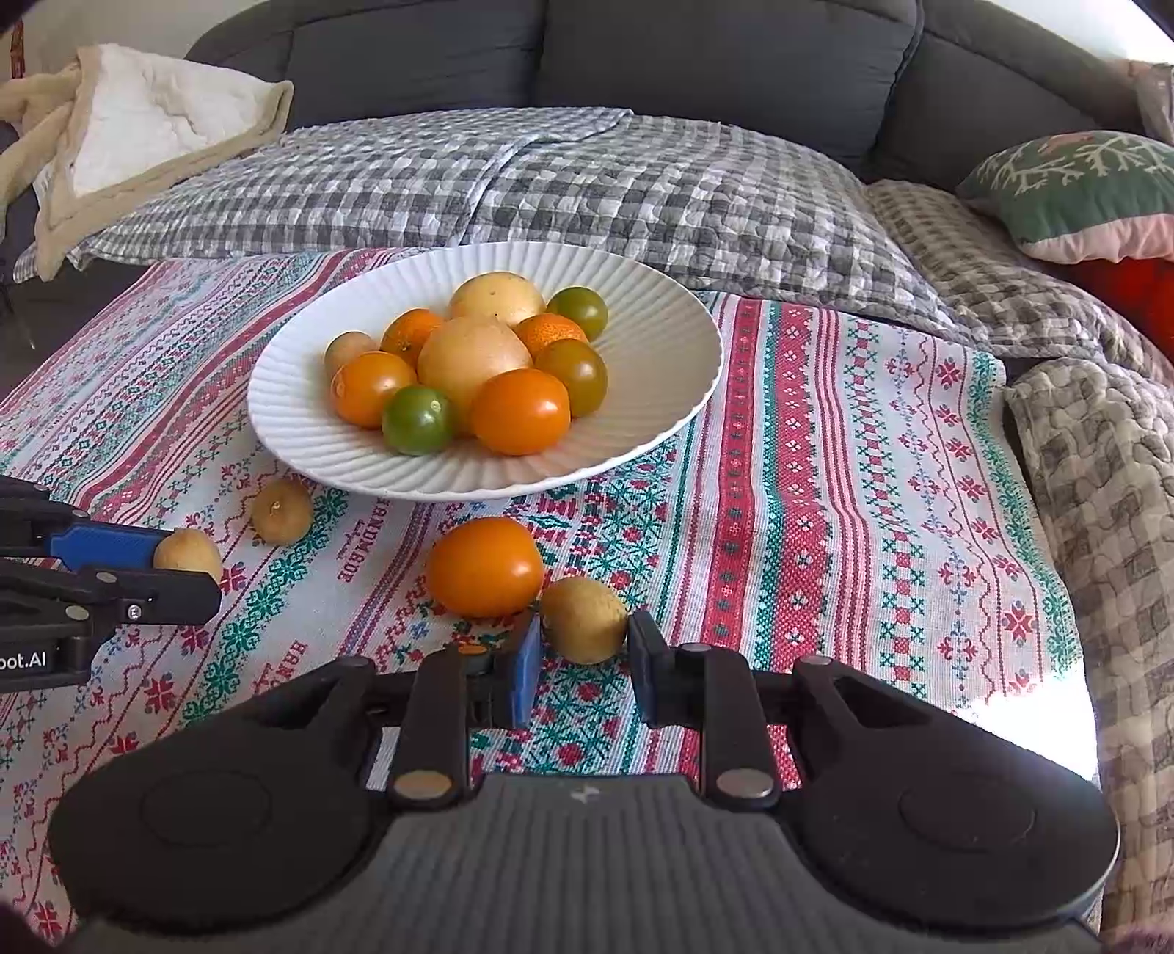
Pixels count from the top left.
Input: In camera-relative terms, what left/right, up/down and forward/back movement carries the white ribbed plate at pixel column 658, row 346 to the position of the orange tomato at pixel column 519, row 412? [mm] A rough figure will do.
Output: left 56, down 40, back 57
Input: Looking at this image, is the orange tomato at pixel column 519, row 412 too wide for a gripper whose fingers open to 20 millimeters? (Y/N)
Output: Y
